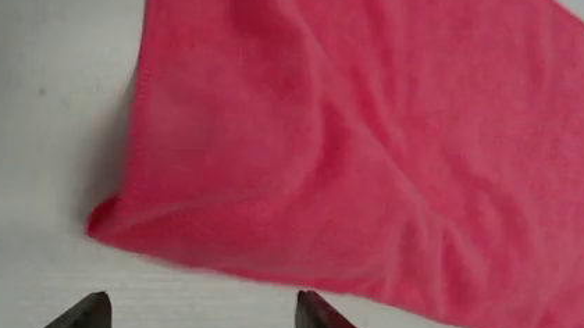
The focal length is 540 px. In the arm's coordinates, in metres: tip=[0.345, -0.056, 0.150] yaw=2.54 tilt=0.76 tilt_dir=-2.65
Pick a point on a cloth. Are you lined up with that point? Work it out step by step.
Cloth: at (374, 118)
Where the gripper would land if lowered straight down: (102, 209)
Offset right in the image ≈ 0.164 m
Offset up in the image ≈ 0.045 m
Image right, in the arm's axes = (cos(yaw), sin(yaw)) = (cos(2.54), sin(2.54)) = (-0.824, 0.566)
Image up, in the arm's axes = (-sin(yaw), cos(yaw)) = (-0.566, -0.824)
Move = offset right × image right + offset up × image up = 0.164 × (-0.824, 0.566) + 0.045 × (-0.566, -0.824) = (-0.161, 0.056) m
Target = tip + move = (0.345, -0.056) + (-0.161, 0.056) = (0.184, 0.000) m
Length of the move = √((-0.161)² + 0.056²) = 0.170 m
Lined up (within 0.02 m)? 0.170 ≥ 0.02, so no
